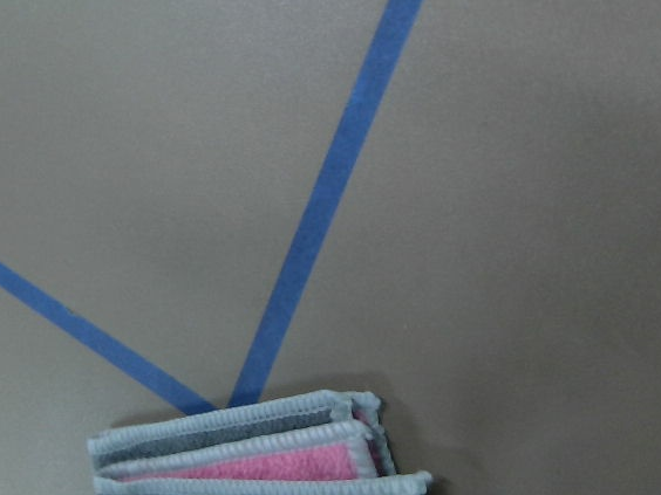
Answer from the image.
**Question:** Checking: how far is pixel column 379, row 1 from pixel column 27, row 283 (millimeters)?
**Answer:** ~185 mm

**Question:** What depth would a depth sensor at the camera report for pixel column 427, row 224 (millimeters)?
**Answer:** ~162 mm

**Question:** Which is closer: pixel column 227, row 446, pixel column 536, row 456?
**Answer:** pixel column 536, row 456

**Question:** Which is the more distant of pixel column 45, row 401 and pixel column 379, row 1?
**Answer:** pixel column 45, row 401

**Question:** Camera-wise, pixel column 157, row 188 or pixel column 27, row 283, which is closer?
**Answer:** pixel column 157, row 188

